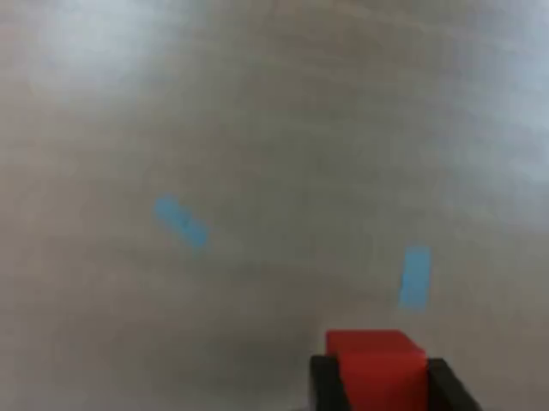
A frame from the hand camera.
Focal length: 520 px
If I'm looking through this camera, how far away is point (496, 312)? 20.8 centimetres.
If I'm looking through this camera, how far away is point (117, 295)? 19.6 centimetres.
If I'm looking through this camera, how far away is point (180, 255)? 19.6 centimetres.
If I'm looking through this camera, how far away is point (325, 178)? 19.6 centimetres.
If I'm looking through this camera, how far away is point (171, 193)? 19.2 centimetres.
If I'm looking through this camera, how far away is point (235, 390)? 20.4 centimetres.
